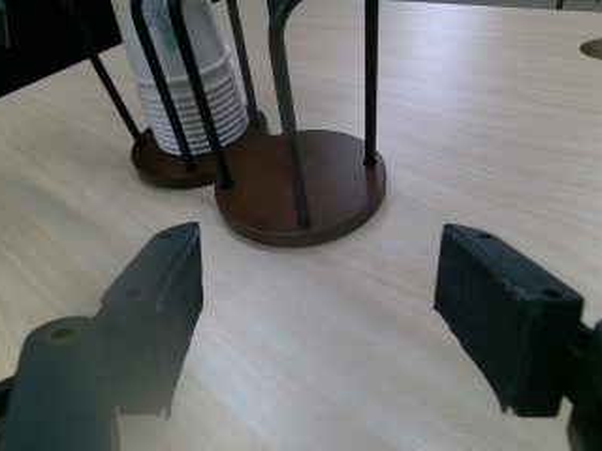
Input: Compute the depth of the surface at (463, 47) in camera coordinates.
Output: 388 millimetres
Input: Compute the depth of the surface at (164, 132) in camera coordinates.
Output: 283 millimetres
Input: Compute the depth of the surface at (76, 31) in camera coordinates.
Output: 252 millimetres
